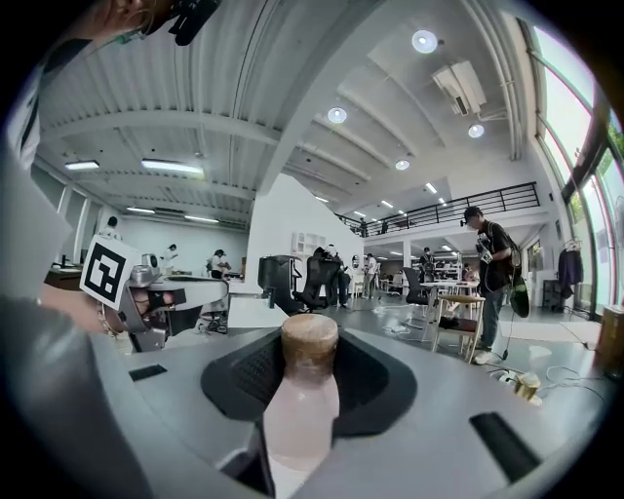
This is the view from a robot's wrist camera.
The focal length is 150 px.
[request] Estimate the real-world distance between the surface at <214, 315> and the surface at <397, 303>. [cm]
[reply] My estimate is 482.1 cm.
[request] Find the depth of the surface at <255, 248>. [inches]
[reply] It's about 110.8 in away.
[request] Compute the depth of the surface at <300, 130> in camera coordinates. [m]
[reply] Looks like 1.359 m.
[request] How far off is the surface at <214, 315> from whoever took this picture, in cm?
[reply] It's about 233.9 cm away.
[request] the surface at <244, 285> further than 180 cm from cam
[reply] Yep
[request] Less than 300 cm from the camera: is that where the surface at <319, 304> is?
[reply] Yep
